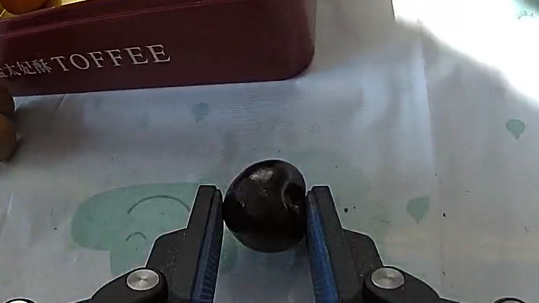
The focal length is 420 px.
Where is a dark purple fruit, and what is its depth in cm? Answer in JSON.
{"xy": [266, 196], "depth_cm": 11.1}
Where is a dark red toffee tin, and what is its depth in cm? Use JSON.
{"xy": [102, 32], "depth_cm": 16.1}
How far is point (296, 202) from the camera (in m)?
0.113
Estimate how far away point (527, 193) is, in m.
0.114
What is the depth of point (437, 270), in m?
0.108
